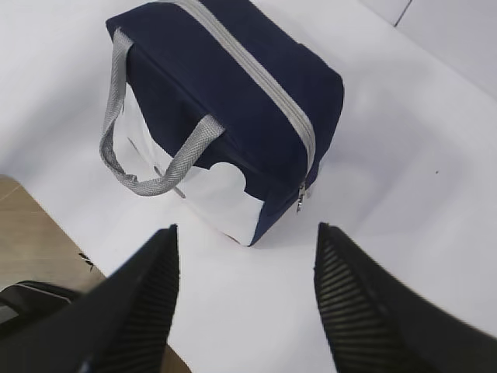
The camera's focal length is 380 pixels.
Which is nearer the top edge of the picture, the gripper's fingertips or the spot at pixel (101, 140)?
The spot at pixel (101, 140).

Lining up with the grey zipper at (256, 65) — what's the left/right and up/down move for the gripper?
1.3 cm to the right, then 2.2 cm up.

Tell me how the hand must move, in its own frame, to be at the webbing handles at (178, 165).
5.4 cm to the left, then 5.5 cm down, then 19.8 cm forward.

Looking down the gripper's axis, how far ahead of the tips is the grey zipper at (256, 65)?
23.0 cm.

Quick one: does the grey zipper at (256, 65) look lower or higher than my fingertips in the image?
Higher.

